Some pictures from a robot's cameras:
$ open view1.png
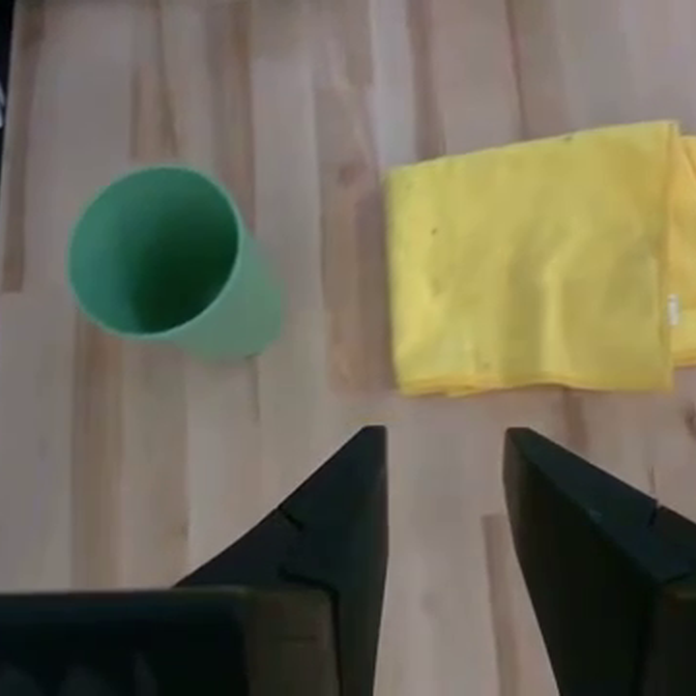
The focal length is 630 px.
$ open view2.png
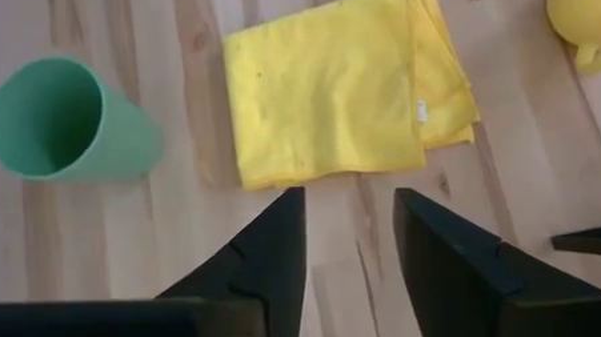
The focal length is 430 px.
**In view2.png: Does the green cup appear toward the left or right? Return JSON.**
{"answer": "left"}

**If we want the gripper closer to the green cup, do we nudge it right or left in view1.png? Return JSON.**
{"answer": "left"}

